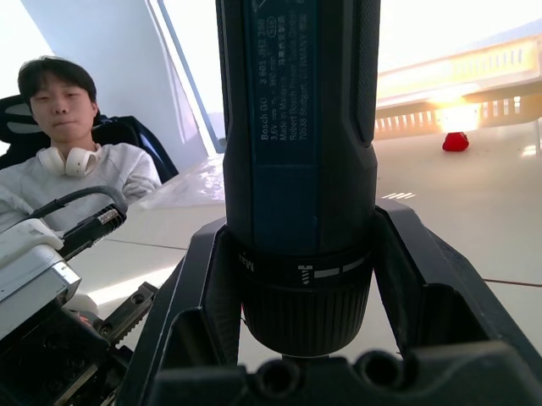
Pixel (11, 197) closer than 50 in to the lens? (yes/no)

Yes

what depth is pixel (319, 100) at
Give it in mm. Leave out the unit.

64

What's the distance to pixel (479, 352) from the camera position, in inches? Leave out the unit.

2.2

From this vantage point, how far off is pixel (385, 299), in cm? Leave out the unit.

8.0

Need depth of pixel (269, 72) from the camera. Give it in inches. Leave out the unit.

2.5

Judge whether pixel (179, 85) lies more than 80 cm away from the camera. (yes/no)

Yes

